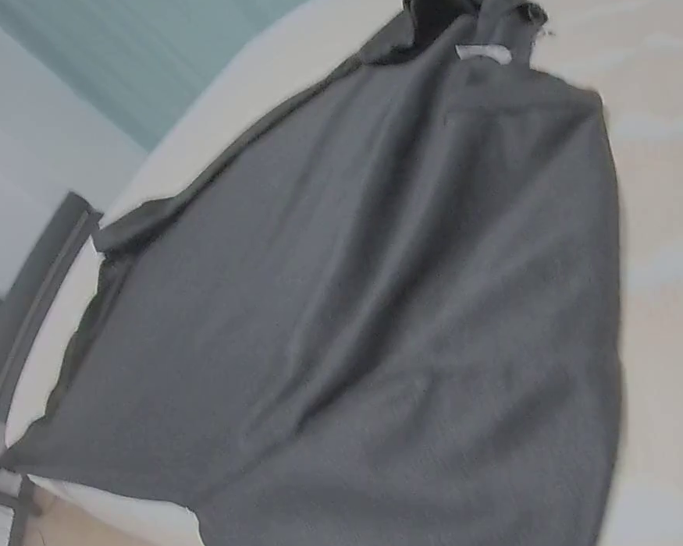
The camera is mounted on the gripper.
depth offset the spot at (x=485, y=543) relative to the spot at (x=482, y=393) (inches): -1.0
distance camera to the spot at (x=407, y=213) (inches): 7.5
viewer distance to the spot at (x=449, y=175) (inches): 7.4
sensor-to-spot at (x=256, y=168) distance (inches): 14.6
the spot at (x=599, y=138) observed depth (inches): 6.1
